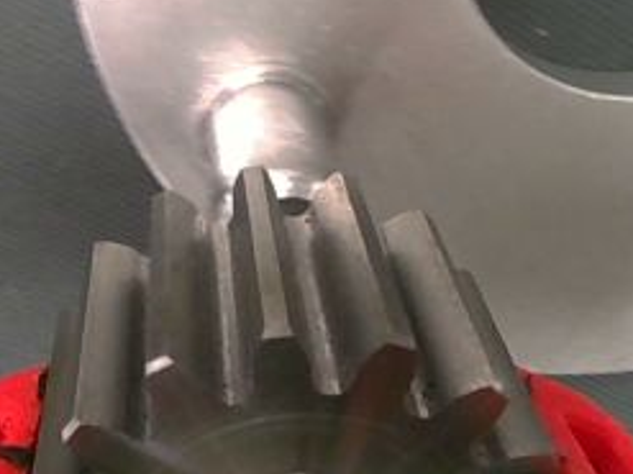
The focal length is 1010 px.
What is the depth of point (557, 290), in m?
0.137
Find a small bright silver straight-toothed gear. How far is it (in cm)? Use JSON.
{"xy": [295, 457], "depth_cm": 7.4}
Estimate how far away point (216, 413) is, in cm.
7.2
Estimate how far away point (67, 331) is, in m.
0.084
